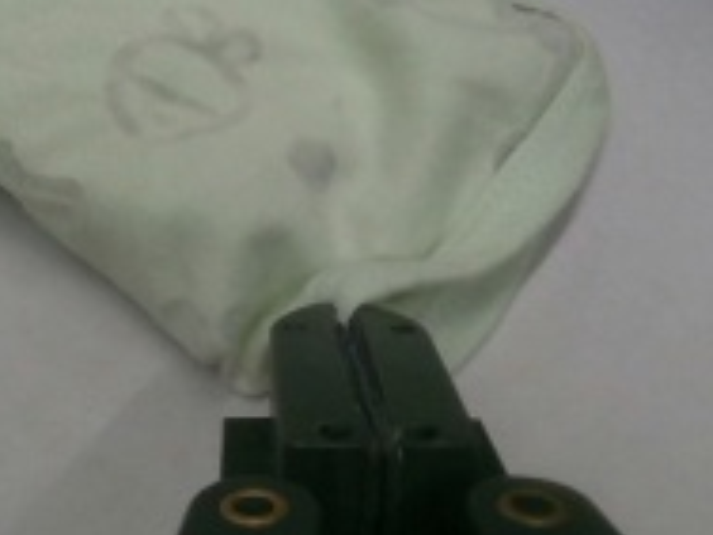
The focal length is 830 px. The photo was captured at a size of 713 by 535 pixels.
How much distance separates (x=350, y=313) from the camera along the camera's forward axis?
96 millimetres

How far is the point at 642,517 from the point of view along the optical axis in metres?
0.111

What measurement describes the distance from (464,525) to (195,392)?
51 mm

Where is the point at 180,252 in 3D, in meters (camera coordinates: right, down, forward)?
(-0.022, -0.002, 0.099)

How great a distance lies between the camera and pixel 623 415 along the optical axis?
0.393 feet

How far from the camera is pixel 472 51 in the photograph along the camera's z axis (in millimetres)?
121

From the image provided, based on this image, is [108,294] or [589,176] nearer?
[108,294]

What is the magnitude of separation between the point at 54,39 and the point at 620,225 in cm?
9.4

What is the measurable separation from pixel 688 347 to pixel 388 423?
0.070 meters

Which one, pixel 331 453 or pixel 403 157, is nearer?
pixel 331 453

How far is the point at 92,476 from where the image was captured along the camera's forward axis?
0.102 metres

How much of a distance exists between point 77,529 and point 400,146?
64mm

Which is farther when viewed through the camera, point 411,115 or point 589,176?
point 589,176

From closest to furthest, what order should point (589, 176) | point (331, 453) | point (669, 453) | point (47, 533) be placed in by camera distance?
point (331, 453), point (47, 533), point (669, 453), point (589, 176)

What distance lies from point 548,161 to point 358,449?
0.213 feet

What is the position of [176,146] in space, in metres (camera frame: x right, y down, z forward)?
(-0.026, -0.017, 0.116)

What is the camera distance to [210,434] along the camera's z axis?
107 millimetres

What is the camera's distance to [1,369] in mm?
108

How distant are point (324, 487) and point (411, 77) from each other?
64 millimetres

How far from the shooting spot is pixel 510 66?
123mm

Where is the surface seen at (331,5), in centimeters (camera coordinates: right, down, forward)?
(-0.4, -4.2, 13.6)

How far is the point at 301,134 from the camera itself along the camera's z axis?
0.348ft

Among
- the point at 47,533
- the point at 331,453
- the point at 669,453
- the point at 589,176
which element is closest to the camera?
the point at 331,453
